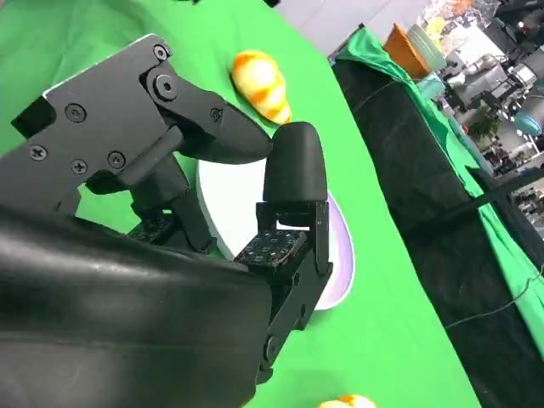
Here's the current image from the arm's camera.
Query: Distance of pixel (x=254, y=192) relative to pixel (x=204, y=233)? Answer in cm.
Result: around 17.5 cm
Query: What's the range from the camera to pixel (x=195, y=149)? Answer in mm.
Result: around 109 mm
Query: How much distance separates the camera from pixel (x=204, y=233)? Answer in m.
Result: around 0.133 m
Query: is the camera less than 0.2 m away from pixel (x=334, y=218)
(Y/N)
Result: N
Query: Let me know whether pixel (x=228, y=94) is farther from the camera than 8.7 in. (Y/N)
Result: Y
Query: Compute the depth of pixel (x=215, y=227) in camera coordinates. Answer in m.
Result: around 0.233 m
